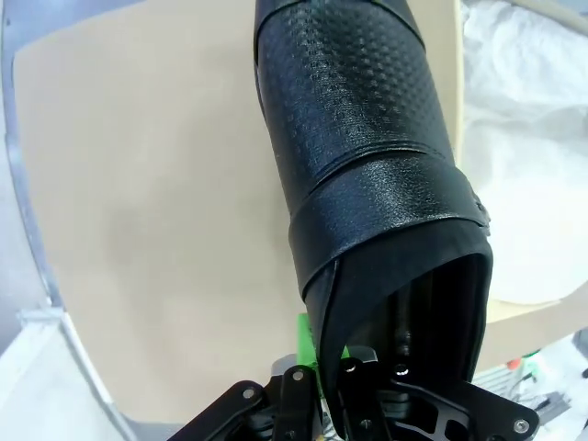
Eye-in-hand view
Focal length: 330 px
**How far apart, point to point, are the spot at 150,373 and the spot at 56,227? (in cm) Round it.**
About 25cm.

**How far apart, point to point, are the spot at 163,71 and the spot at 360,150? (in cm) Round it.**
About 29cm.

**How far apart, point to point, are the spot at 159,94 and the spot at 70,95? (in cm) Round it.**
About 11cm.

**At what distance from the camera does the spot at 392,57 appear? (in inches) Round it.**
About 4in.

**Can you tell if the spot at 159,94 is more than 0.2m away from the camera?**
Yep.

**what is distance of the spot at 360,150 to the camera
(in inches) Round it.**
About 4in.

